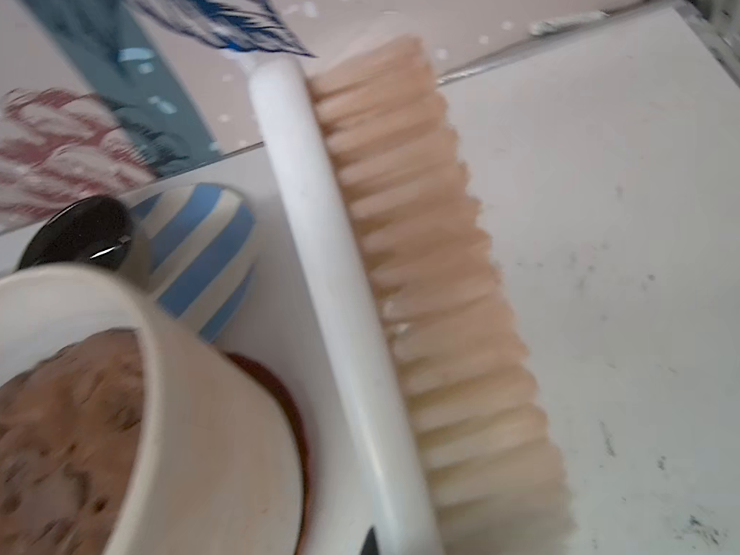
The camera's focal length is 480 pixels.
Input: Tell me the distance from the viewpoint to point x=147, y=168. Answer in meters. Leave out the unit.
Output: 0.609
Input: Point x=104, y=242 closer than point x=155, y=513?
Output: No
Input: Estimate how far from the lens point x=105, y=455 is. Answer in meters. Leave out the unit.
Output: 0.281
Input: How far do you reckon point x=179, y=392 is from point x=25, y=120 (meters)? Leave out the unit.
Output: 0.486
Input: How far does the camera sit from point x=25, y=120 (meters)? Leave out the unit.
Output: 0.556
Input: Is it point x=179, y=392 or point x=625, y=351 that's farther from the camera?
Output: point x=625, y=351
